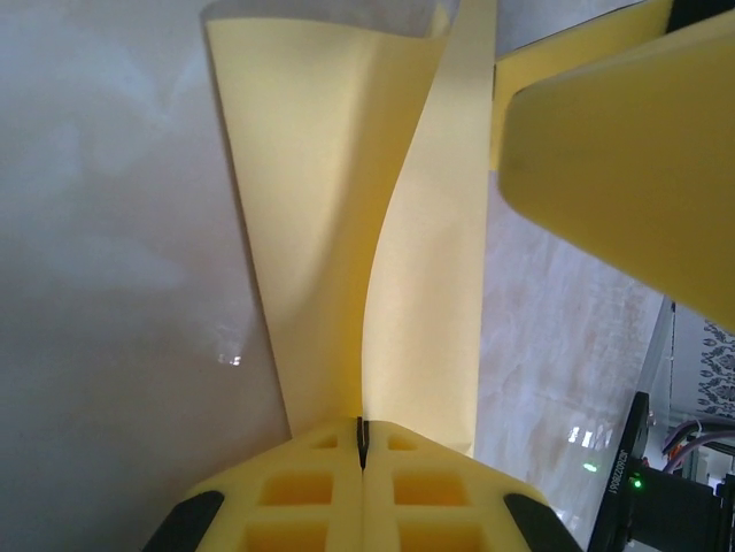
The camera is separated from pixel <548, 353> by 21.2 cm.
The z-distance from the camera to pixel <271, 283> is 8.3 cm.
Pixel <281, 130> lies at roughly 8.1 cm from the camera.
